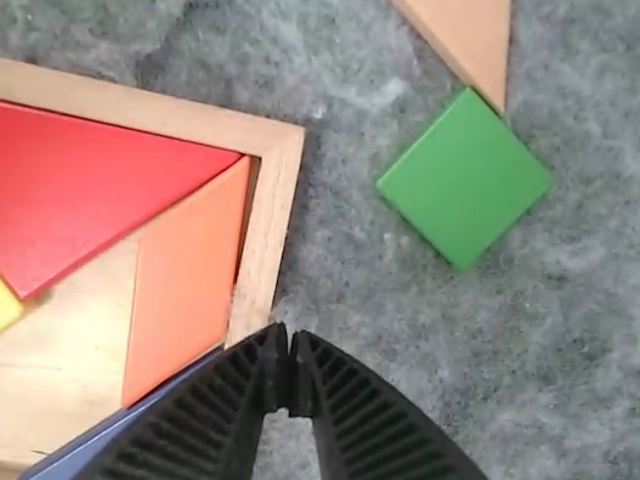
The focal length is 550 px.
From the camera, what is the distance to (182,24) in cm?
14.7

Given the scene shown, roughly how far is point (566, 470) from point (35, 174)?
0.574ft

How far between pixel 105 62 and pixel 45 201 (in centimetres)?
4.0

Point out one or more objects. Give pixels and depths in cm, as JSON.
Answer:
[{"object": "green square", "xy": [465, 178], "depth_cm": 15.0}, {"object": "orange parallelogram", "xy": [181, 286], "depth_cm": 14.6}, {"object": "tan triangle", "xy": [454, 20], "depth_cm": 14.4}]

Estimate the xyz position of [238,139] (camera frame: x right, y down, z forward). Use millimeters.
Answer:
(-21, -26, 143)

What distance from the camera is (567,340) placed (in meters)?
0.165

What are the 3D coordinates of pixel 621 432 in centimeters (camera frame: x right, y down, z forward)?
(9.3, 5.9, 17.0)

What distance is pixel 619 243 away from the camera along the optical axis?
0.163 m

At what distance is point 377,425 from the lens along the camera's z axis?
9.5 centimetres

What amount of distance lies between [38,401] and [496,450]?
0.444ft

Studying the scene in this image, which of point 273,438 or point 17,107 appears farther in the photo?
point 273,438

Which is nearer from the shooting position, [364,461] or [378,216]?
[364,461]

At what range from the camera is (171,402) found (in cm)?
9.8

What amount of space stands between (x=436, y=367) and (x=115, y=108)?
0.375 feet

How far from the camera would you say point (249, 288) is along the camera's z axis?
147 mm

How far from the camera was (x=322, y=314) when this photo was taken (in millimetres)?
160

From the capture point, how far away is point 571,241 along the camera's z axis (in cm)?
16.2
